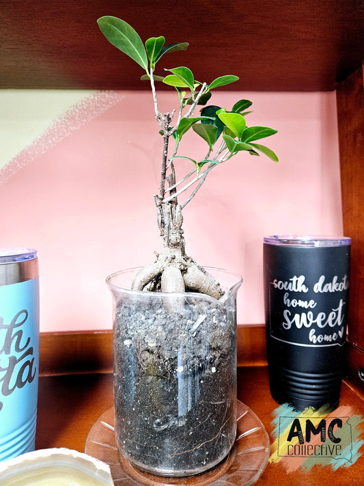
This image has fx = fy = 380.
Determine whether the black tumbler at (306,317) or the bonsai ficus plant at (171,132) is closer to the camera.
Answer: the bonsai ficus plant
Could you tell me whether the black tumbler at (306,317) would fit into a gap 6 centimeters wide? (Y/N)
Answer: N
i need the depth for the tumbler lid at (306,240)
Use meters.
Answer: 0.375 meters
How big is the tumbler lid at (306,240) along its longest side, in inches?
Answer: 3.4 inches
